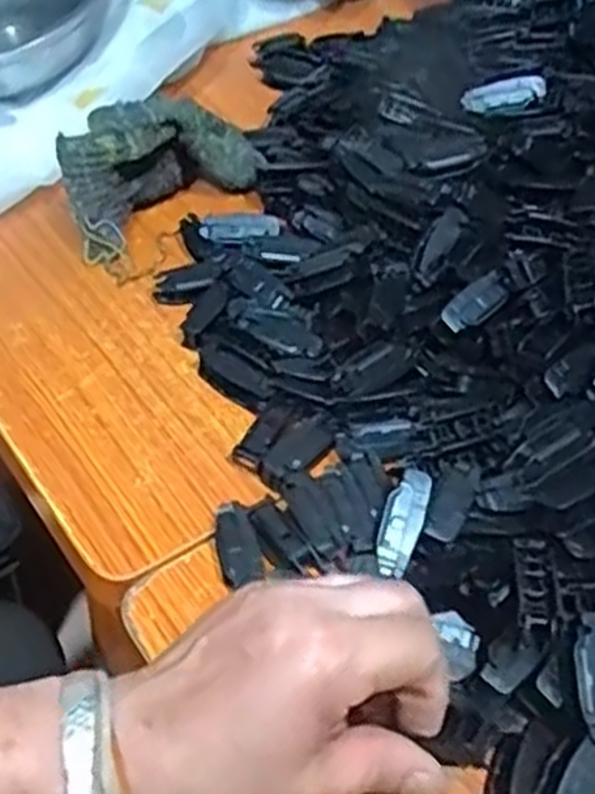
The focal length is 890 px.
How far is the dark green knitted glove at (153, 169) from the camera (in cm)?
55.9
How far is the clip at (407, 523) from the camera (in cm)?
40.4
